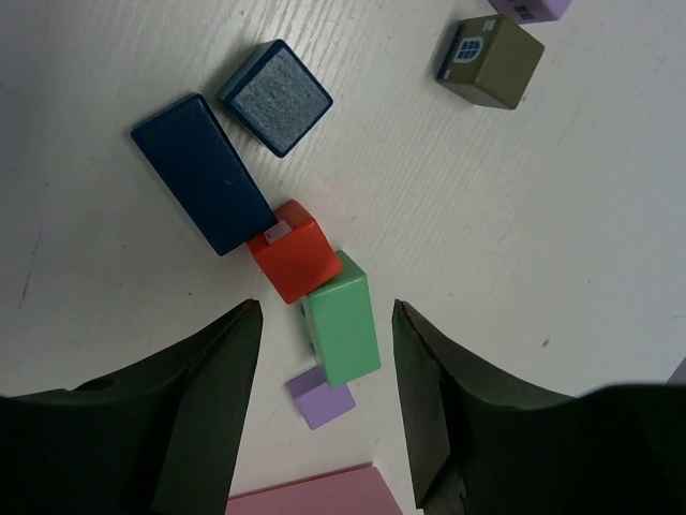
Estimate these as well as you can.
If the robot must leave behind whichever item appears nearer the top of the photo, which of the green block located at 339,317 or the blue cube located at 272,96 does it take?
the green block

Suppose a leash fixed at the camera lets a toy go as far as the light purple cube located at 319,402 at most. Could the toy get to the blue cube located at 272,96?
yes

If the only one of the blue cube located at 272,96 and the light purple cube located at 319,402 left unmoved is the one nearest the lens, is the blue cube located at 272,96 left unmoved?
yes

